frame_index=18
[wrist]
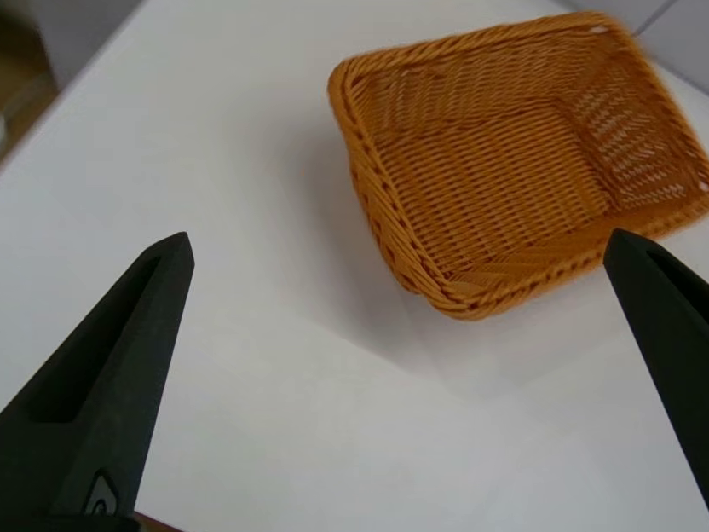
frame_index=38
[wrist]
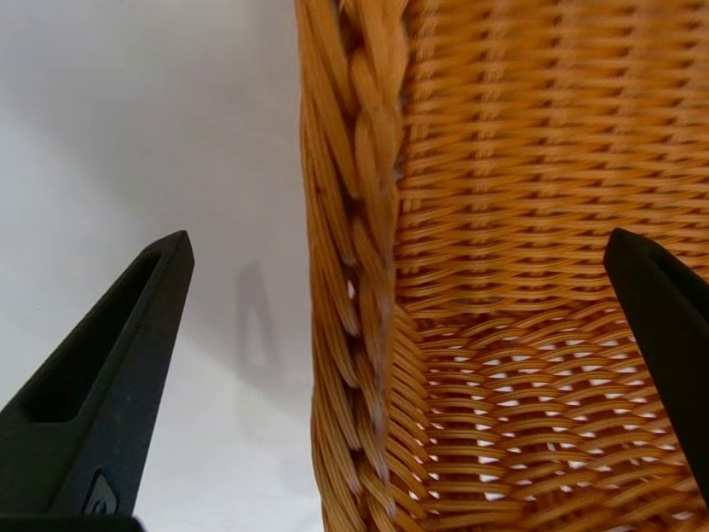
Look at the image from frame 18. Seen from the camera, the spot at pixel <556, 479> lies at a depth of 16.2 inches.
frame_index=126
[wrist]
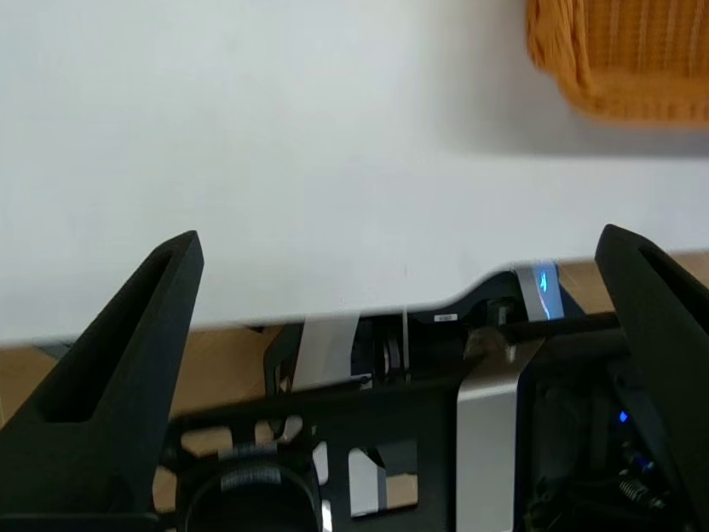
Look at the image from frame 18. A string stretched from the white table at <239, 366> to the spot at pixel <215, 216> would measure 4.3 inches.
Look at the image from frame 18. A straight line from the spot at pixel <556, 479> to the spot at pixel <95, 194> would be 15.5 inches long.
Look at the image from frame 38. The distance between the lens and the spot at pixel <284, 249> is 7.5 inches.
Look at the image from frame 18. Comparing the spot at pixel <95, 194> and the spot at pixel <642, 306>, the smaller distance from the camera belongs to the spot at pixel <642, 306>.
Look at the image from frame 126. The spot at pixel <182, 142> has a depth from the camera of 13.1 inches.
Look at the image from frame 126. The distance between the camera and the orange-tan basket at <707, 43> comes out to 15.5 inches.
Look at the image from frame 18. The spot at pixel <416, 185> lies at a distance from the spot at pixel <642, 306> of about 14.0 inches.
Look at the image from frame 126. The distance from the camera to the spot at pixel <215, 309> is 14.0 inches.
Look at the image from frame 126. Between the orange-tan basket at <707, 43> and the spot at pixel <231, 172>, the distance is 14.0 inches.
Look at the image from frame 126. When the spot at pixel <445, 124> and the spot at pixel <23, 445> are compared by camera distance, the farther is the spot at pixel <445, 124>.
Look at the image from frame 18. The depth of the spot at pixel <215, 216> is 15.8 inches.
